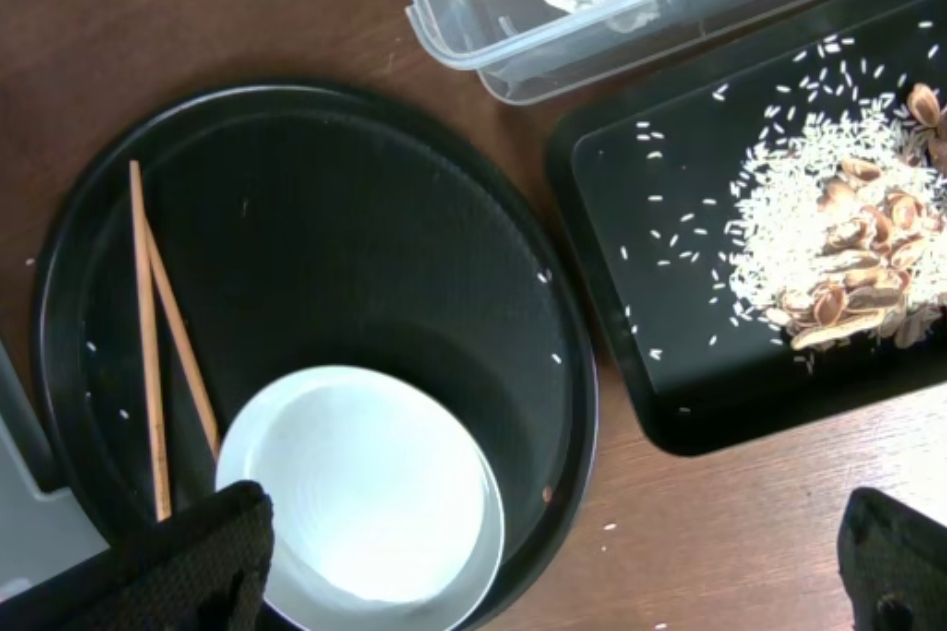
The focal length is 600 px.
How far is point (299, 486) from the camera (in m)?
0.379
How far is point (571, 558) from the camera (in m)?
0.368
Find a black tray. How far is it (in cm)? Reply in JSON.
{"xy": [728, 392], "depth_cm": 33.7}
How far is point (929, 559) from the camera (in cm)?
7.2
